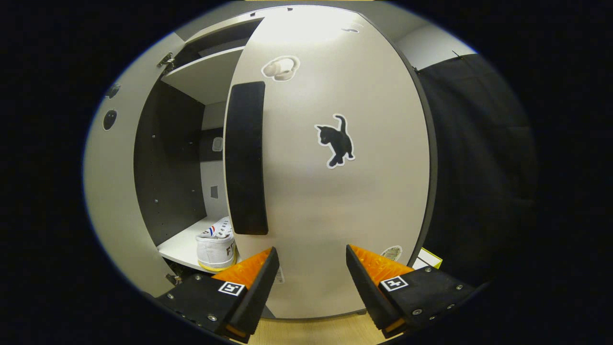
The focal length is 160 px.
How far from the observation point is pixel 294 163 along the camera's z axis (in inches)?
5.64

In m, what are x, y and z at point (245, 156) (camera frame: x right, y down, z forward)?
(-0.046, -0.017, 0.106)

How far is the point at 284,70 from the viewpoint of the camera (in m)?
0.13

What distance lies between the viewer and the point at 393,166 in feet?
0.49

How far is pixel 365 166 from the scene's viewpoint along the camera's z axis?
0.15 meters

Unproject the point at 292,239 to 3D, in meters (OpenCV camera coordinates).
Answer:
(-0.016, 0.078, 0.152)

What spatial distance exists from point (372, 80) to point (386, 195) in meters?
0.16

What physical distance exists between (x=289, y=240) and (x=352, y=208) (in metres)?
0.08

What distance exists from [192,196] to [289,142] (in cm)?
44.1

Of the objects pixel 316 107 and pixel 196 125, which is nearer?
pixel 316 107

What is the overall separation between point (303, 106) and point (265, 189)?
100 mm

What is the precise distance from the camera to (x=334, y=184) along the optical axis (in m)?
0.15

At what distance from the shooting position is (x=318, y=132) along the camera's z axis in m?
0.14

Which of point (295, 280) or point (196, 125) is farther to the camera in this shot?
point (196, 125)

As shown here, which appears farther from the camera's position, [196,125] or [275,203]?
[196,125]

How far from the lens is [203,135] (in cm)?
40.2

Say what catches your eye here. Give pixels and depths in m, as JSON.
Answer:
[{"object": "white shoe", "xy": [216, 249], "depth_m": 0.150}, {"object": "black handle", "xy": [245, 158], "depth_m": 0.107}]

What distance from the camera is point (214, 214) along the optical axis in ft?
1.45
